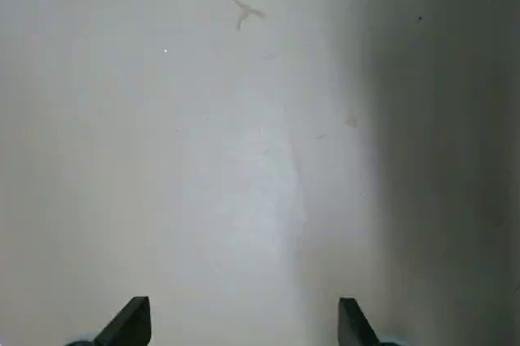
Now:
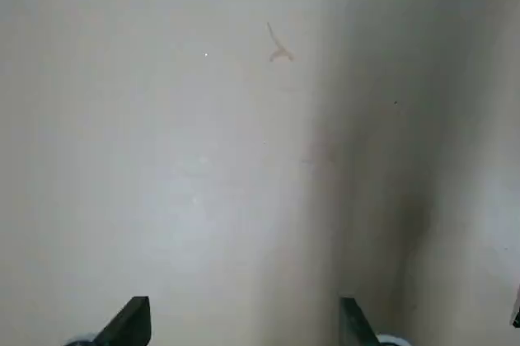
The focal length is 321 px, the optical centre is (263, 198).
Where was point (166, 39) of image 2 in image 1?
[120, 51]
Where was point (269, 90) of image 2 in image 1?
[246, 66]
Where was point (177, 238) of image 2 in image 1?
[206, 259]
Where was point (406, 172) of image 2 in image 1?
[461, 110]
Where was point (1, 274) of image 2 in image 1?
[71, 323]
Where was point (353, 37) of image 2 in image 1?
out of view
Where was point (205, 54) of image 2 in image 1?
[164, 51]
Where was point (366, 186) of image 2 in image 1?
[407, 145]
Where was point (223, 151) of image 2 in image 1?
[220, 155]
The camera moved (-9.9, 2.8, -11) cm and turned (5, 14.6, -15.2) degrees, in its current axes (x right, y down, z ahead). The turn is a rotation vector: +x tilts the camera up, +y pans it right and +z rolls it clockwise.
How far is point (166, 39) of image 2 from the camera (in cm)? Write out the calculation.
In image 1: (120, 51)
Lens distortion: small
Without the rotation = (120, 51) rotated by (-5, -14.6, 15.2) degrees = (65, 19)
Shift in x = 65 - 166 = -101 px
Pixels from centre = 65 - 263 = -198 px
Depth = (focal length · move right - pixels from centre · move ahead) / shift = (321 · (-9.9) - (-198) · (-11)) / (-101) = (-3177.9 - 2178) / (-101) = -5355.9 / (-101) = 53.0 cm
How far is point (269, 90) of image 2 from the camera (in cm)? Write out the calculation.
In image 1: (246, 66)
Lens distortion: small
Without the rotation = (246, 66) rotated by (-5, -14.6, 15.2) degrees = (196, 83)
Shift in x = 196 - 269 = -73 px
Pixels from centre = 196 - 263 = -67 px
Depth = (focal length · move right - pixels from centre · move ahead) / shift = (321 · (-9.9) - (-67) · (-11)) / (-73) = (-3177.9 - 737) / (-73) = -3914.9 / (-73) = 53.6 cm
